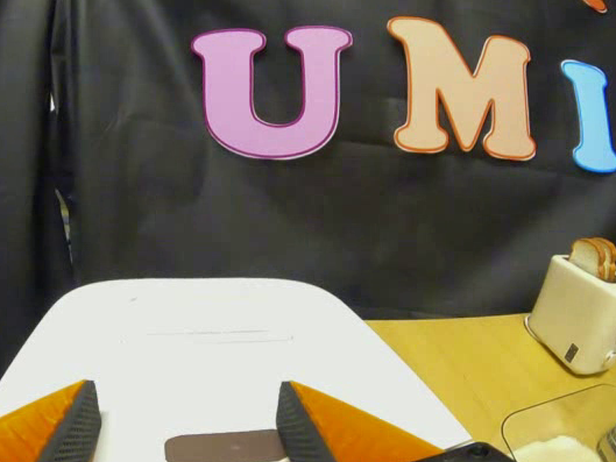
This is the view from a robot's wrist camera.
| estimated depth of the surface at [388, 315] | 75.4 centimeters |
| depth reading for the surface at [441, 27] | 58.3 centimeters |
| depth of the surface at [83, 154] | 56.9 centimeters |
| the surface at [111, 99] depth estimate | 57.2 centimeters |
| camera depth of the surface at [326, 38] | 59.5 centimeters |
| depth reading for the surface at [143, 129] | 60.1 centimeters |
